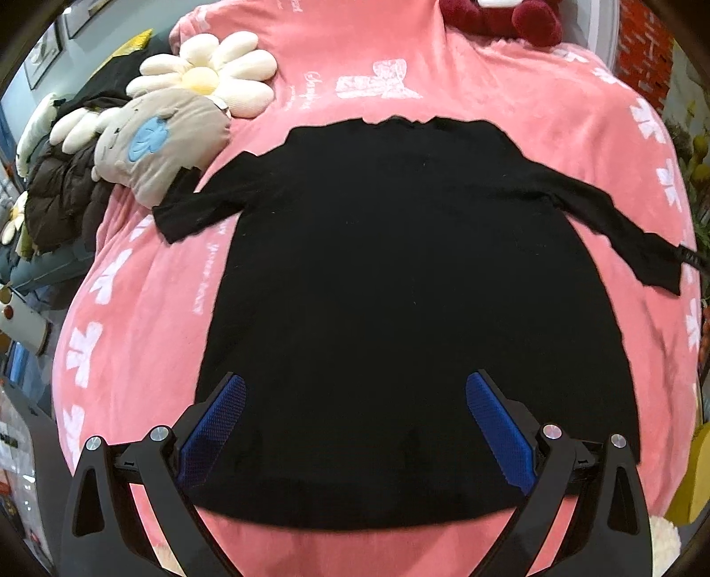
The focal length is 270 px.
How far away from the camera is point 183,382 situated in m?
0.21

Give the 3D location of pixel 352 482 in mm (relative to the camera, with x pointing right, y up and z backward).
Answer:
(-4, -122, -152)

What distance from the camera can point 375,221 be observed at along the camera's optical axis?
0.26 metres

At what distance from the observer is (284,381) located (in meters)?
0.19

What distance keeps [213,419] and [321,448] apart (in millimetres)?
106

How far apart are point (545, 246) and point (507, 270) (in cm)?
6.3

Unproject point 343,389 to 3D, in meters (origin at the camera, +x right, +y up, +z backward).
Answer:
(-0.011, -0.063, -0.183)

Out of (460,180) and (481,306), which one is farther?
(460,180)

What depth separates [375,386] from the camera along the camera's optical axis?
0.18 meters

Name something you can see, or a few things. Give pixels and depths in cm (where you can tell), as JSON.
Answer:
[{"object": "pink blanket", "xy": [510, 102], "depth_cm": 45.9}, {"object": "grey plush", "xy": [163, 142], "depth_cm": 37.9}, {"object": "cream flower cushion", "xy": [208, 75]}, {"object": "dark red plush", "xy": [501, 19]}]

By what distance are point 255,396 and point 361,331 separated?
9.4cm

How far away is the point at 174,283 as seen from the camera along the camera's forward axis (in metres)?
0.28

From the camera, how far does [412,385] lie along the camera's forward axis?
0.18 m

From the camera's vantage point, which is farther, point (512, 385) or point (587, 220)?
point (587, 220)

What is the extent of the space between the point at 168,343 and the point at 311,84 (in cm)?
79.9

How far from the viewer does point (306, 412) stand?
17.7 centimetres

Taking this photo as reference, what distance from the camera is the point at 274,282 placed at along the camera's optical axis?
0.769 ft

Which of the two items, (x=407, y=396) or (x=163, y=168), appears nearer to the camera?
(x=407, y=396)
